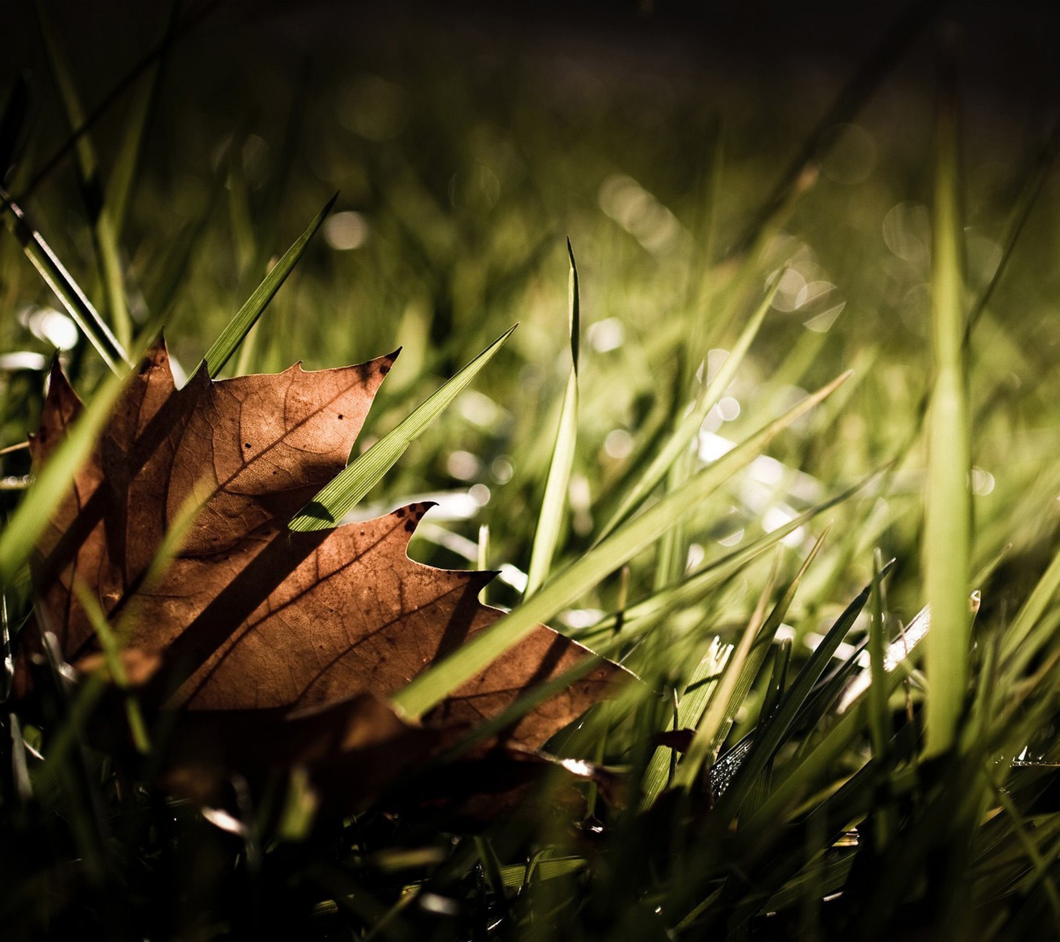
### Estimate, in the real 3D scene, the distance from the tall grass blade located at [945, 452] to the brown leaf fragment located at [261, 569]. Answer in mm. Number only.
100

### What's the actual width across the tall grass blade located at [945, 452] (mm)? Number only.
5

### Give the depth of the tall grass blade located at [945, 452] relative to the camera. Answer in mm. Number only.
144

